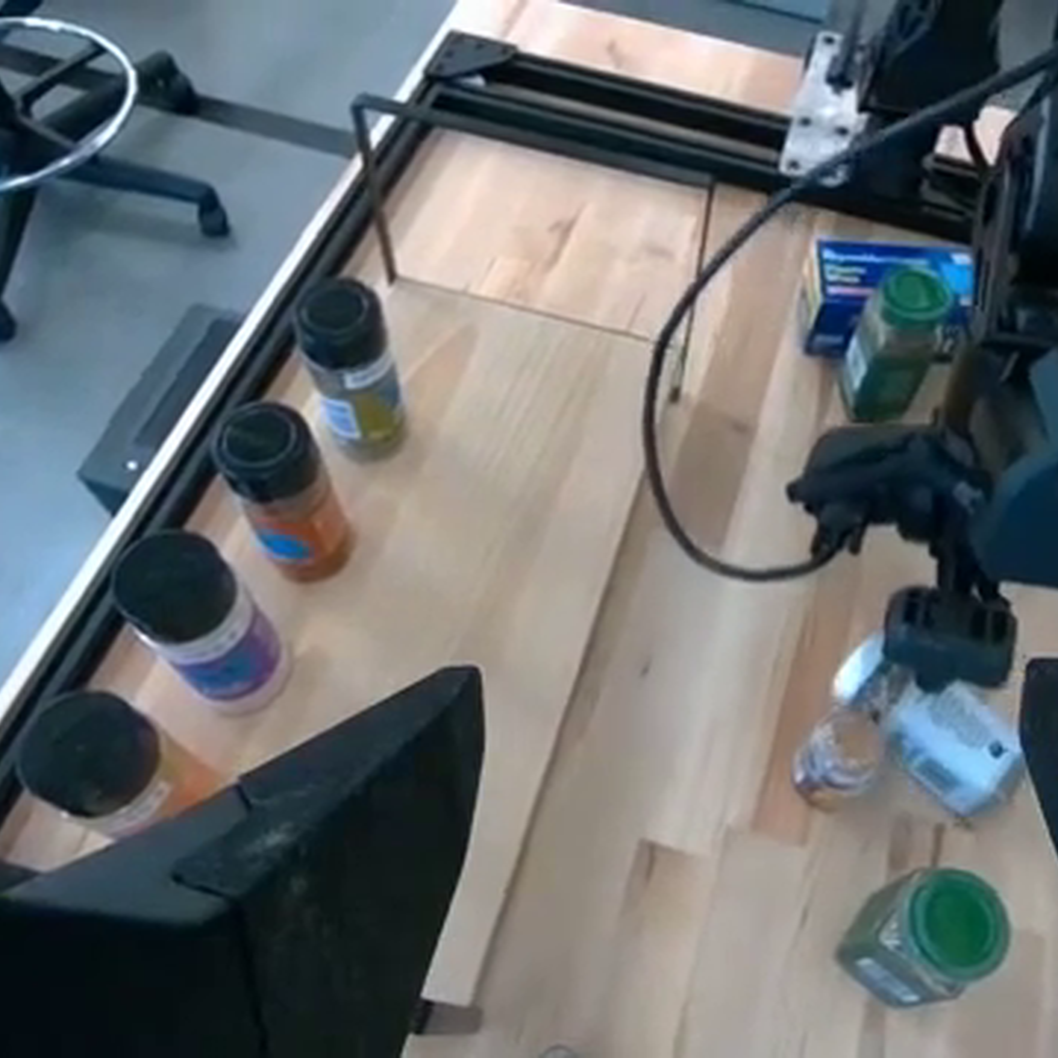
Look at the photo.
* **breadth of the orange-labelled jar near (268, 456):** 4.0 cm
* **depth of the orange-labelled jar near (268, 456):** 43.0 cm
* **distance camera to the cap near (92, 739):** 35.7 cm
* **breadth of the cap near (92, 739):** 4.8 cm
